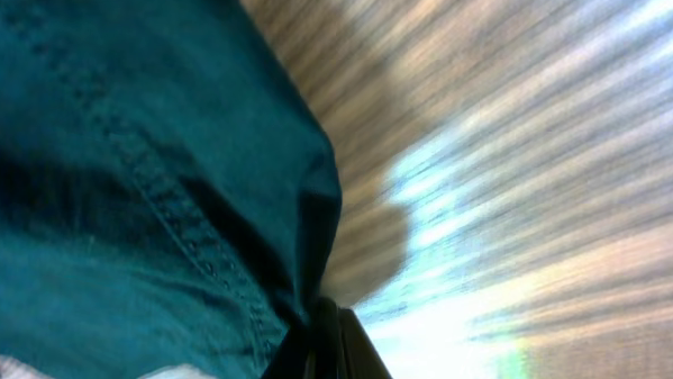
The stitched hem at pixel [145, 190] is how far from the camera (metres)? 0.114 metres.
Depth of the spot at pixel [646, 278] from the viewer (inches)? 4.1 inches.
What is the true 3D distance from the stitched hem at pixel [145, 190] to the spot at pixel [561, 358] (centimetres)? 15.8 centimetres.
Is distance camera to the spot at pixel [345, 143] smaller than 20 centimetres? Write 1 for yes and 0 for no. 1
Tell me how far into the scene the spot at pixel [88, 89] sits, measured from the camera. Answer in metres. 0.099 metres.
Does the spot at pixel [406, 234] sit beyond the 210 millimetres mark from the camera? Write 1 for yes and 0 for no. 0
